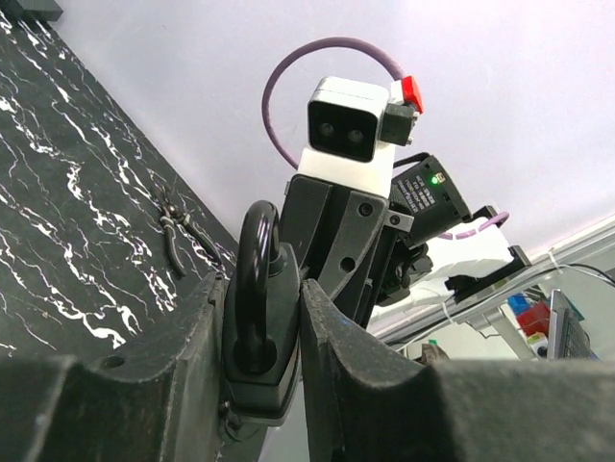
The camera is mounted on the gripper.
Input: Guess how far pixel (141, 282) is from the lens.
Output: 545mm.
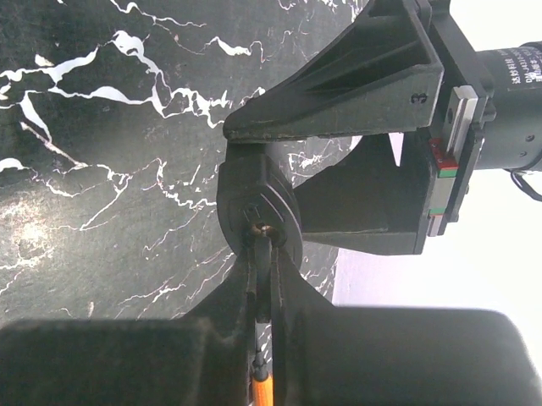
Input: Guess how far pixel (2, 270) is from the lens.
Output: 153mm.
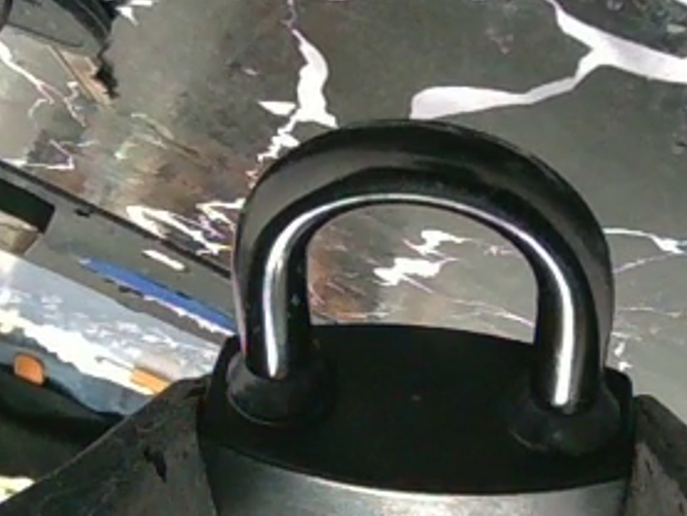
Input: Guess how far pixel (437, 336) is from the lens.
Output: 144mm.
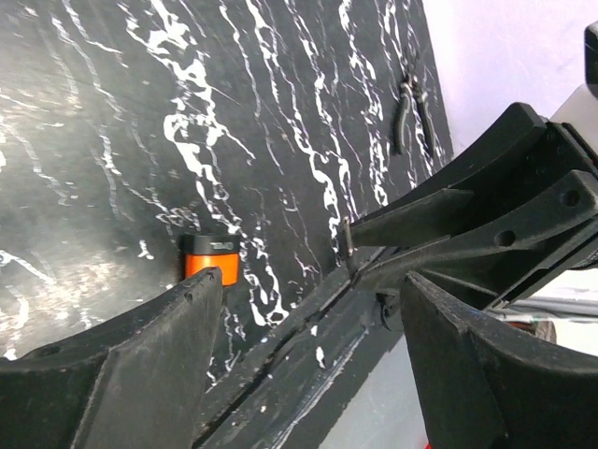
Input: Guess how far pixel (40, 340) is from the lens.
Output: 252mm.
